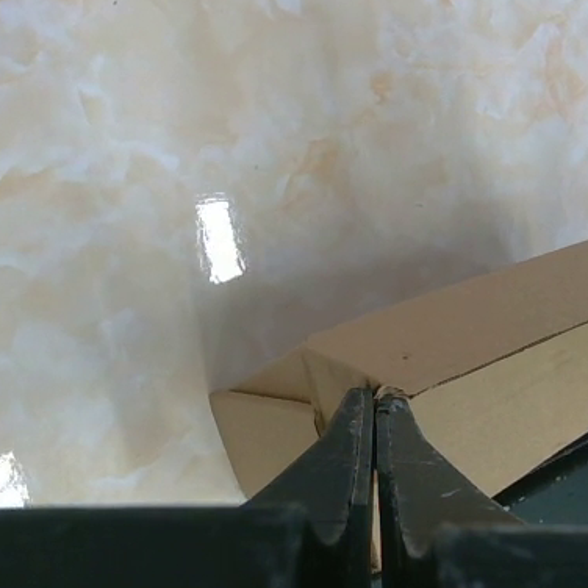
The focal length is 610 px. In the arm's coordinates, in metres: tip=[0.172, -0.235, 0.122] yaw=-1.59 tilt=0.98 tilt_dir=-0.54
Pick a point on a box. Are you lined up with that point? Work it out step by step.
Box: at (494, 405)
Going straight down, the gripper lands at: (308, 385)
Offset right in the image: about 0.060 m
Offset up in the image: about -0.011 m
Image right, in the arm's axes = (cos(yaw), sin(yaw)) = (cos(-1.59), sin(-1.59)) = (-0.019, -1.000)
Image up, in the arm's axes = (-sin(yaw), cos(yaw)) = (1.000, -0.019)
Move = offset right * image right + offset up * image up = 0.060 * (-0.019, -1.000) + (-0.011) * (1.000, -0.019) = (-0.012, -0.060) m
Target = tip + move = (0.172, -0.235) + (-0.012, -0.060) = (0.160, -0.295) m
Length of the move = sqrt((-0.012)^2 + (-0.060)^2) = 0.061 m
Lined up (within 0.02 m)? 0.061 >= 0.02, so no
